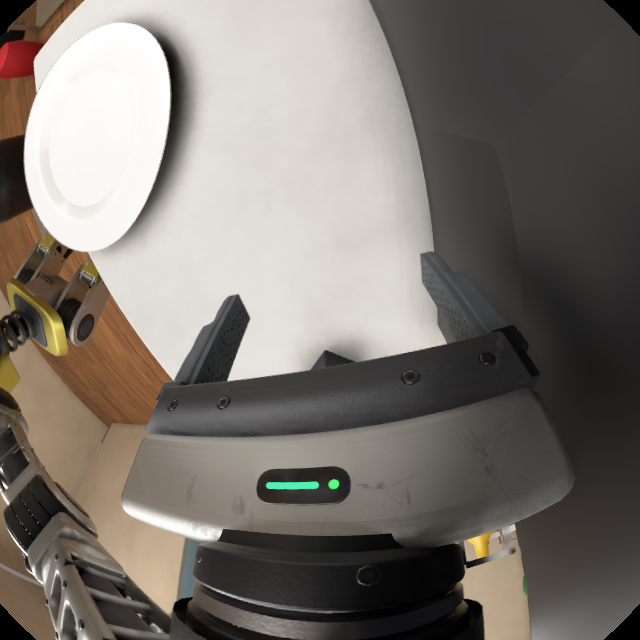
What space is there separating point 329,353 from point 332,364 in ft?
0.049

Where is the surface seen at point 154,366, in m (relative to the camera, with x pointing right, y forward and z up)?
(-1.292, 1.704, -0.363)

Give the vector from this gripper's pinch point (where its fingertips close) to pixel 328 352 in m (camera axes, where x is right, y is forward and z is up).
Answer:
(0.003, 0.117, -0.054)

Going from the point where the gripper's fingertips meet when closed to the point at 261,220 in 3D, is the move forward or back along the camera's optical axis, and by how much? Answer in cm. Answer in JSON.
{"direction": "forward", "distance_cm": 4.3}

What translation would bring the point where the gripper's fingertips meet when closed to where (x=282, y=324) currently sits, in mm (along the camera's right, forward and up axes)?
(-43, 103, -24)

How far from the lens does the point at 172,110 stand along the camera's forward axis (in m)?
0.134

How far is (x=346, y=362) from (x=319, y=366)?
0.030m

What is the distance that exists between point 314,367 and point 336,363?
2.9cm

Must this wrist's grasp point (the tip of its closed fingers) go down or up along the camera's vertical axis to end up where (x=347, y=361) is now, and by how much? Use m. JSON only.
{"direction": "down", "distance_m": 0.064}

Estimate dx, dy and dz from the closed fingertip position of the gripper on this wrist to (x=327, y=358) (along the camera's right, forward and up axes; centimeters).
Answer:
(0.2, 10.9, -5.9)

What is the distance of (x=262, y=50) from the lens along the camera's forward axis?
11.1 centimetres

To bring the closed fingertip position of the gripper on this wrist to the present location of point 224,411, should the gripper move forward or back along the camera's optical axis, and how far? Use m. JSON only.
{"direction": "back", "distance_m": 0.087}

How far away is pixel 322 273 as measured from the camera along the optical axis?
0.221 meters

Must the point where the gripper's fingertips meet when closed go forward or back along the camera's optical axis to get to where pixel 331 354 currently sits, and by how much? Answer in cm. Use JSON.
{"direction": "forward", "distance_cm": 11.7}

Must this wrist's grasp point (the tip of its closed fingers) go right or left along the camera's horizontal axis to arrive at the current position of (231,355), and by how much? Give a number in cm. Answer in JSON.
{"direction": "left", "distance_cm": 5.3}

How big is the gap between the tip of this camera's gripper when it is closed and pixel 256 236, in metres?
0.092

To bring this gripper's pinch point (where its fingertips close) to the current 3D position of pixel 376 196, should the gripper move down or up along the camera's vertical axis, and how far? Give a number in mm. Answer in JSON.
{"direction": "up", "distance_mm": 75}

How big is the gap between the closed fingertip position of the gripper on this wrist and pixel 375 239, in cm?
7.8

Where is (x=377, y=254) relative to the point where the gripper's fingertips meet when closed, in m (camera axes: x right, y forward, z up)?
(0.043, 0.057, 0.035)

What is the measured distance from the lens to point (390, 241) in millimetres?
201
